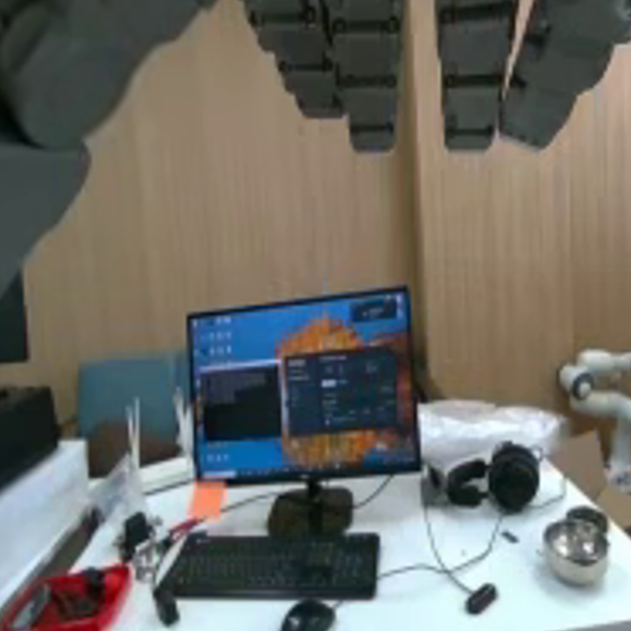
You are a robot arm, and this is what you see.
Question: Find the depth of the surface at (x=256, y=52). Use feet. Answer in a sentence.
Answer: Relative to the camera, the surface at (x=256, y=52) sits at a depth of 9.0 feet.

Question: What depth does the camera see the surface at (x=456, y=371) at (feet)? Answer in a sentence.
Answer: Looking through the camera, the surface at (x=456, y=371) is about 8.6 feet away.

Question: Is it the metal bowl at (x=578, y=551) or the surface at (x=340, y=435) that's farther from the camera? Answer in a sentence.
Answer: Between the metal bowl at (x=578, y=551) and the surface at (x=340, y=435), the object deeper in the scene is the surface at (x=340, y=435).

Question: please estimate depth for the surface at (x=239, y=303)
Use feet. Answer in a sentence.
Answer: Looking through the camera, the surface at (x=239, y=303) is about 9.4 feet away.

